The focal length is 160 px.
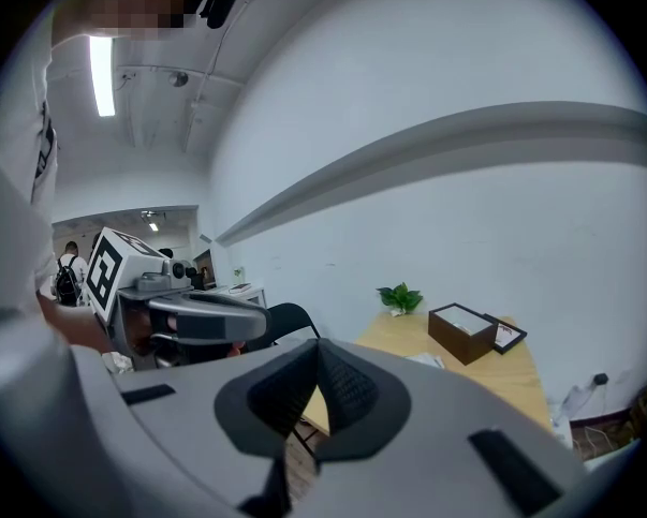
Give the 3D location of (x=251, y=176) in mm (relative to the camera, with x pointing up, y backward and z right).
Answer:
(706, -1219, -606)

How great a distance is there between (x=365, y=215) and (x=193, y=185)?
298.6 centimetres

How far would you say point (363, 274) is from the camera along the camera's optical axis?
87.1 centimetres

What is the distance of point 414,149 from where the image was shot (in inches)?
22.91

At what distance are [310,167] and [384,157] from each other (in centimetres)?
37.1

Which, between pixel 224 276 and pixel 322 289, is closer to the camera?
pixel 322 289

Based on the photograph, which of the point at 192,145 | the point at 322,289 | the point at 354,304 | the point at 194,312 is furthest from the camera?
the point at 192,145

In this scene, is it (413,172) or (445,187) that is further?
(413,172)

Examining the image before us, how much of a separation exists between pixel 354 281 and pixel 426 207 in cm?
52.8

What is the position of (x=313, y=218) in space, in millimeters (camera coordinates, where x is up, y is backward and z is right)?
(268, -1044, -63)

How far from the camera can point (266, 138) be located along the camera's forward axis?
101.5 centimetres

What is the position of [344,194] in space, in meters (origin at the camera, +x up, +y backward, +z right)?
(0.357, -0.861, 0.120)

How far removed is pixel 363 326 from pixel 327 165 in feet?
2.955

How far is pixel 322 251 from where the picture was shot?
3.414 feet

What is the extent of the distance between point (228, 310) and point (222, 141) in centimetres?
262.7

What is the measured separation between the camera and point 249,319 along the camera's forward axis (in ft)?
0.401

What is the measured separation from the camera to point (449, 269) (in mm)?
585

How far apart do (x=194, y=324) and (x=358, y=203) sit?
0.842m

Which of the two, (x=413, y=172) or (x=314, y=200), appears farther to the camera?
(x=314, y=200)

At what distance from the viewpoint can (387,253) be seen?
0.759 metres

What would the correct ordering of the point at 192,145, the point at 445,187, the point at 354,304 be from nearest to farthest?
the point at 445,187 < the point at 354,304 < the point at 192,145

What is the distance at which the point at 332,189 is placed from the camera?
909mm

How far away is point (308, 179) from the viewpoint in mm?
842
